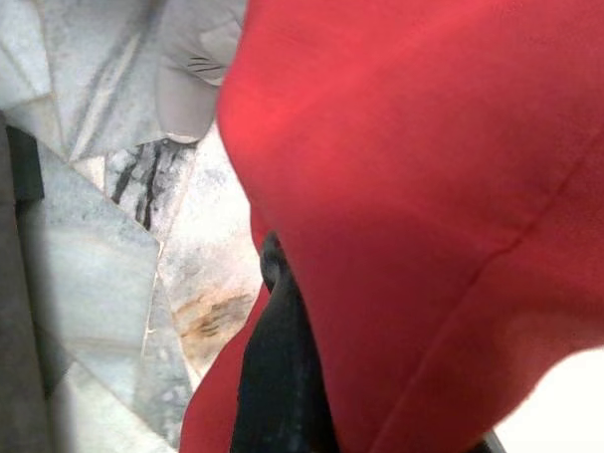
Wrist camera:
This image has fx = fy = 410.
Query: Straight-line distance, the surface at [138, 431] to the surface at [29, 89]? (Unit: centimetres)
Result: 67.7 cm.
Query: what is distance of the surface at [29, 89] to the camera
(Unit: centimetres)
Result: 77.4 cm.
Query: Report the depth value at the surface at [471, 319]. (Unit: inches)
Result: 2.6 in.
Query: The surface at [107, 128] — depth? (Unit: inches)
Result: 29.4 in.
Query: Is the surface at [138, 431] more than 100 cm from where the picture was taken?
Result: No.
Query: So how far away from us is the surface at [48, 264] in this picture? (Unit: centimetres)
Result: 77.5 cm.
